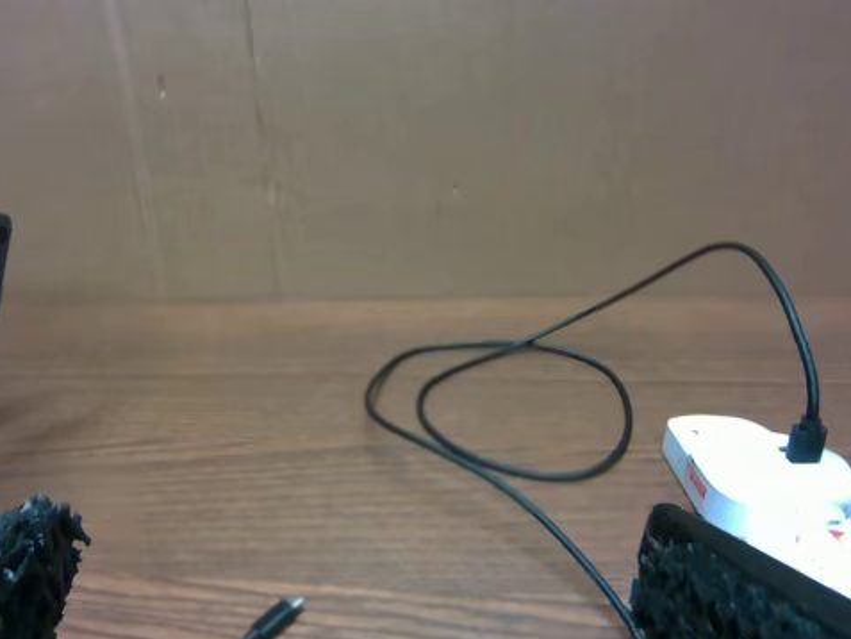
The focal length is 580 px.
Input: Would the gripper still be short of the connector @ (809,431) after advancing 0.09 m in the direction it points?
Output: Yes
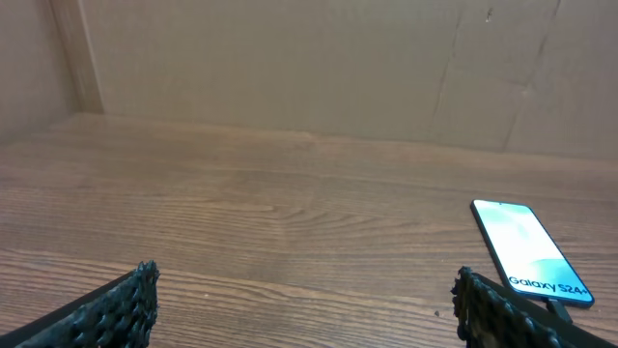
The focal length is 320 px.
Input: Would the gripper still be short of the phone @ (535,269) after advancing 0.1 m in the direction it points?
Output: Yes
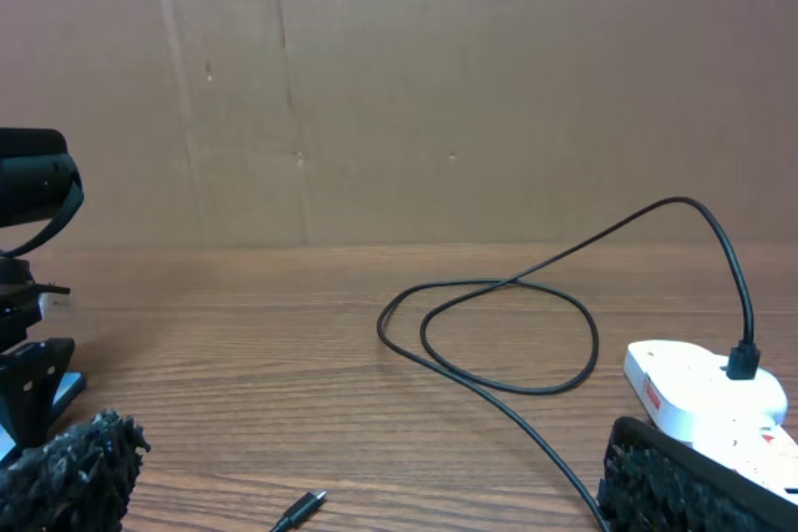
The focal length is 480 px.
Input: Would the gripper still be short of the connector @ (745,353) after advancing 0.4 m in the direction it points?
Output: No
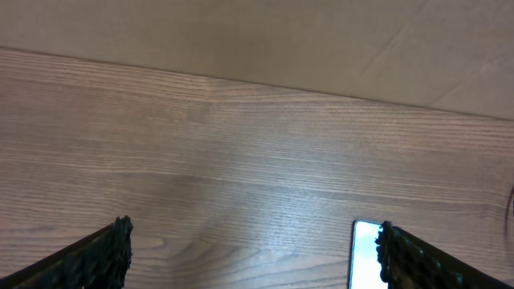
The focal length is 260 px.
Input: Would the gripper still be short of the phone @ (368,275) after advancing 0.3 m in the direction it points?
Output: No
